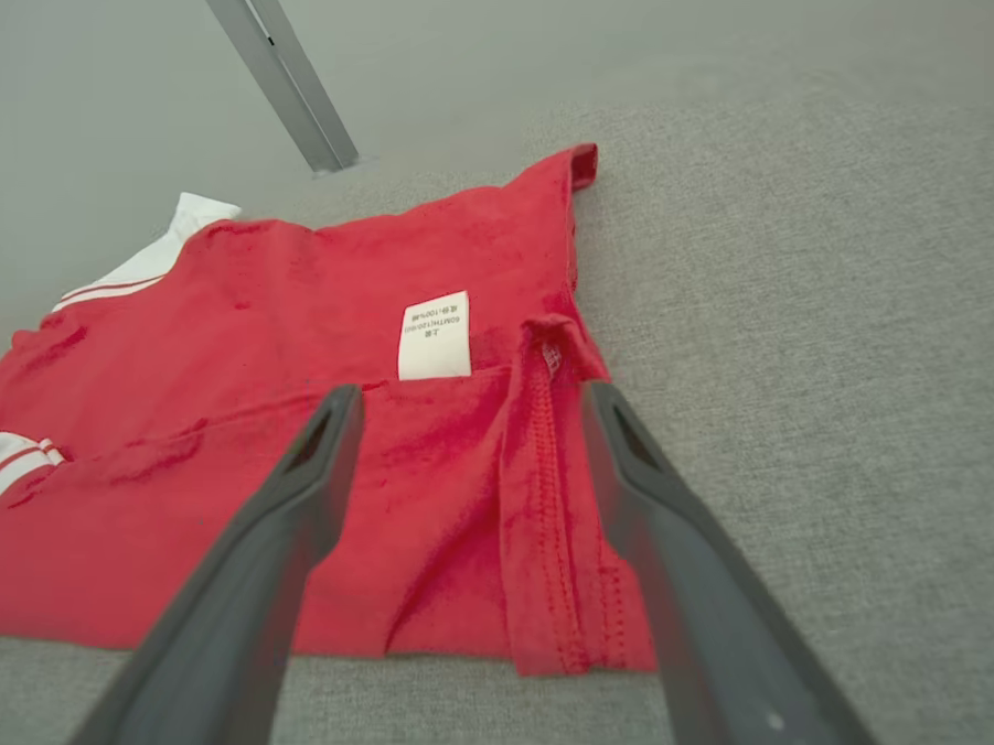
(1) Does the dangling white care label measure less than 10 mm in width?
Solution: nope
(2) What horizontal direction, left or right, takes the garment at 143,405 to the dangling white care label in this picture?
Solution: right
